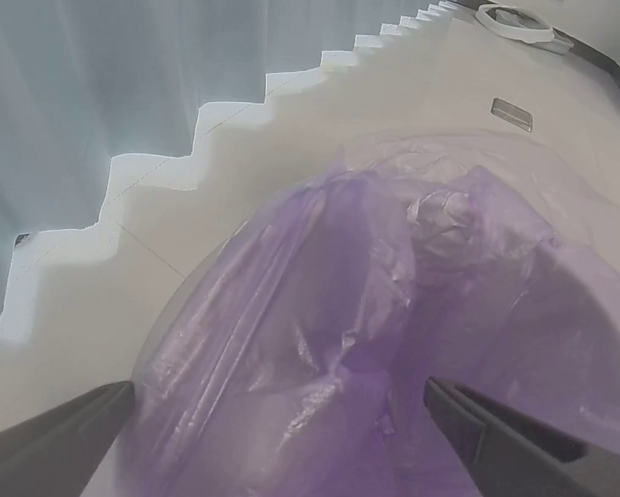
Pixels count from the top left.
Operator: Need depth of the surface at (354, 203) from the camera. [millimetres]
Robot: Roughly 139 mm.
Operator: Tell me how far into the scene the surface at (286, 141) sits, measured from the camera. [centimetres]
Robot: Somewhere near 55.6 cm.
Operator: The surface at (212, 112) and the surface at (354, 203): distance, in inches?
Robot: About 22.2 in apart.
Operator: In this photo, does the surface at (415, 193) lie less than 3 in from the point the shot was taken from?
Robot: No.
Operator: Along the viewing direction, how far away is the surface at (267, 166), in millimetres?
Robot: The surface at (267, 166) sits about 512 mm away.
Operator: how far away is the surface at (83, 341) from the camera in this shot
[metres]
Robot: It's roughly 0.312 m from the lens.
